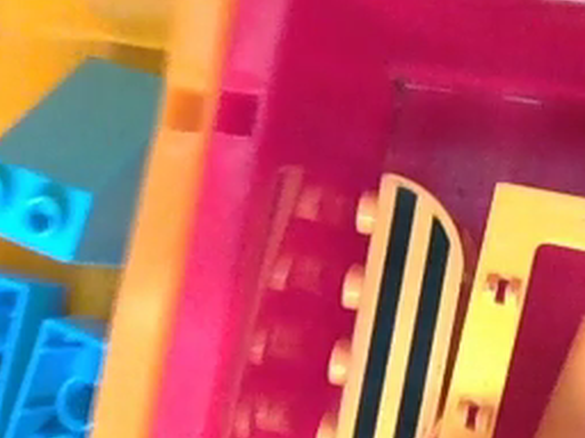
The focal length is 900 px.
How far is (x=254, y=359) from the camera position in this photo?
0.510 ft

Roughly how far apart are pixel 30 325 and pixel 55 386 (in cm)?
1.7

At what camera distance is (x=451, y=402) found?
0.565 feet

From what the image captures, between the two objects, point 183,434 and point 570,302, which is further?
point 570,302

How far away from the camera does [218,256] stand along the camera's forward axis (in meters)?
0.143

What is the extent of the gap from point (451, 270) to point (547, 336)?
0.104 ft

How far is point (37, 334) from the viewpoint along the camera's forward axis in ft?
0.724

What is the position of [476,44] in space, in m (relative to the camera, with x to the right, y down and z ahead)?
(0.034, -0.033, 0.170)

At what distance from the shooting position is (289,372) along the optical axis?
17.3cm

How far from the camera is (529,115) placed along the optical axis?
0.665ft

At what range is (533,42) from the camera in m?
0.160

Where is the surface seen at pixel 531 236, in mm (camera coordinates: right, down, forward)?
(45, 3, 170)

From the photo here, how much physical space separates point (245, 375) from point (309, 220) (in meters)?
0.033

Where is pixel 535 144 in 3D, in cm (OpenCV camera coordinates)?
(5.4, -1.6, 20.2)

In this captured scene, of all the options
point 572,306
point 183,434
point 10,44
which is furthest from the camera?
point 10,44

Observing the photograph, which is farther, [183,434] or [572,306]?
[572,306]

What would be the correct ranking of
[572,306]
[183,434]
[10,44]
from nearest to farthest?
1. [183,434]
2. [572,306]
3. [10,44]

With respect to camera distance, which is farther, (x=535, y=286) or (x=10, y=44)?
(x=10, y=44)

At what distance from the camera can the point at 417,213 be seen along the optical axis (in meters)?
0.176

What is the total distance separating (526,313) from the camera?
0.189m

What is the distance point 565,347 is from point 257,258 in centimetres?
7.9

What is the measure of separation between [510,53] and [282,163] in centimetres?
5.2

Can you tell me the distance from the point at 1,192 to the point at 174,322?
7.3 cm
